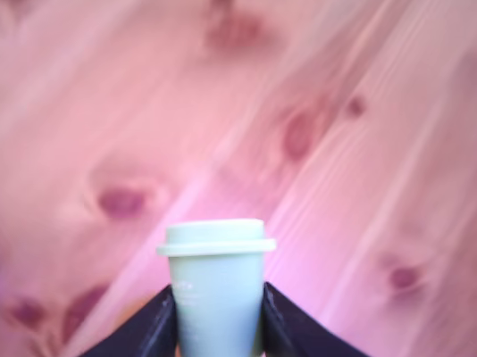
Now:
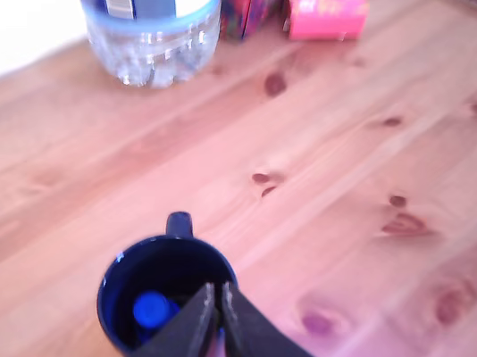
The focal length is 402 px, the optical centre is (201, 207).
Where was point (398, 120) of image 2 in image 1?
out of view
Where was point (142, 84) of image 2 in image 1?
out of view
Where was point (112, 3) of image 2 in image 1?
out of view
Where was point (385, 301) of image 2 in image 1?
[214, 142]
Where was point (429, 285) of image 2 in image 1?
[271, 107]
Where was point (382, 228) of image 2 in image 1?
[203, 40]
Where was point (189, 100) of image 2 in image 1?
out of view
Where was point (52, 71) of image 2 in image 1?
out of view
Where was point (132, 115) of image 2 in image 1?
out of view
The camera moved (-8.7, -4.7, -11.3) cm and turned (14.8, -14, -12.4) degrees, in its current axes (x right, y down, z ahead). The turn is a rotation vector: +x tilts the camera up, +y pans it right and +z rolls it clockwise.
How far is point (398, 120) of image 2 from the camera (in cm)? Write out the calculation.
Same point in image 1: out of view, so can't triangulate
Estimated depth ≈ 43.9 cm
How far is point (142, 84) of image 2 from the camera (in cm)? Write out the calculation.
Same point in image 1: out of view, so can't triangulate
Estimated depth ≈ 47.2 cm
